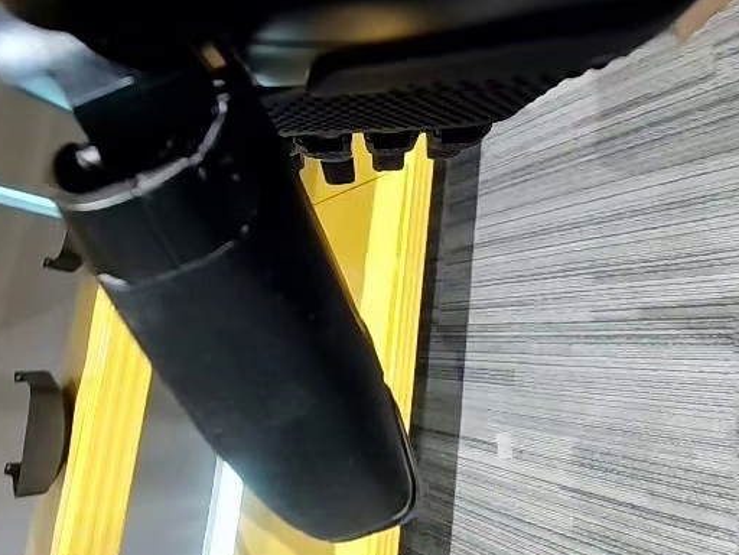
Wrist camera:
Input: camera to point <365, 403> distance pls
[A] 5 centimetres [B] 9 centimetres [C] 16 centimetres [D] 30 centimetres
Output: [B] 9 centimetres
Input: Measure how far point <712, 214> and point <490, 220> are from each other.
[A] 10 centimetres [B] 22 centimetres [C] 33 centimetres [D] 15 centimetres
Output: [C] 33 centimetres
Input: Which one is farther, camera-wise: point <490, 220> or point <134, 414>?
[A] point <134, 414> [B] point <490, 220>
Output: [B] point <490, 220>
